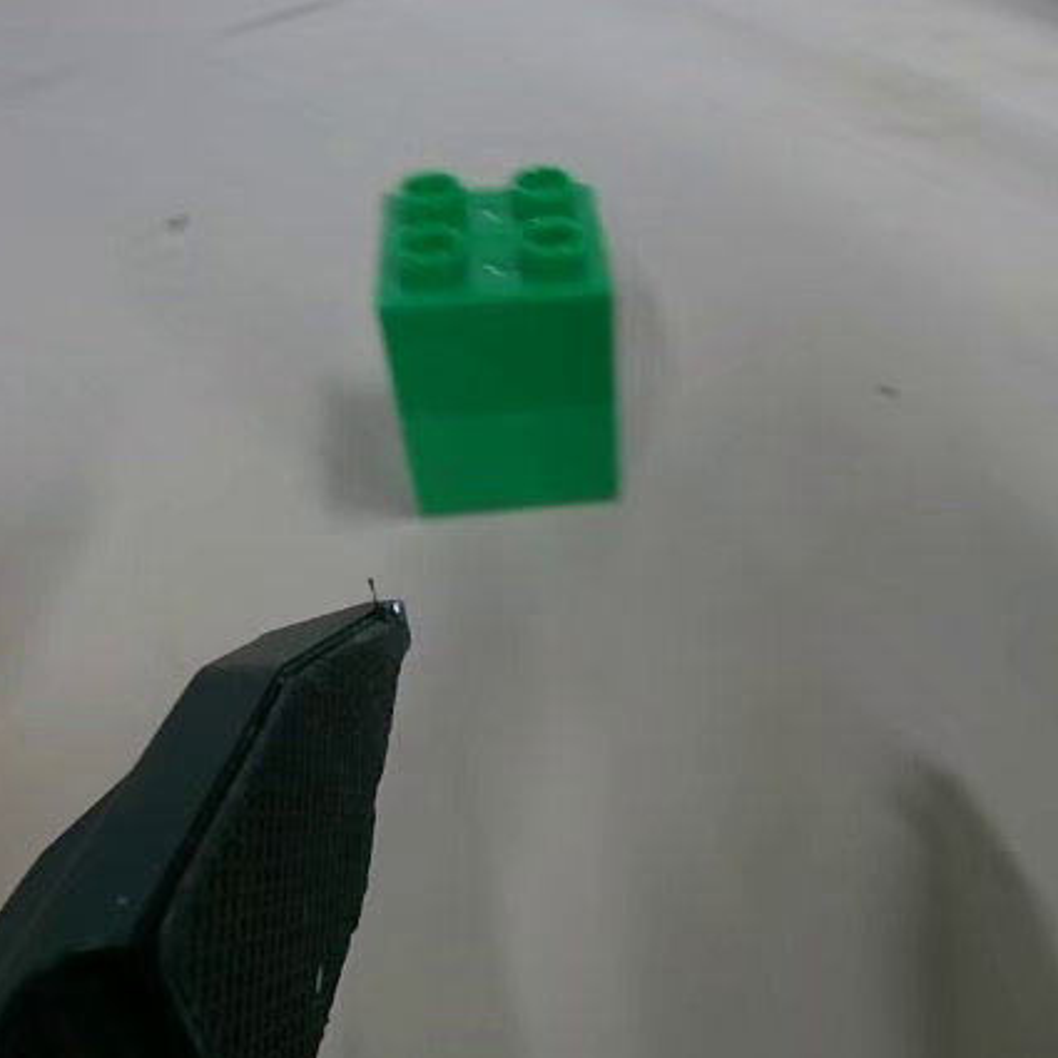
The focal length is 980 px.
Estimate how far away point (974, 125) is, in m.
0.248
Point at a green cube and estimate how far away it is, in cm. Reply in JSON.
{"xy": [496, 334], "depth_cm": 12.7}
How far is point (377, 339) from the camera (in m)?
0.178
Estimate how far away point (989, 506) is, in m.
0.151
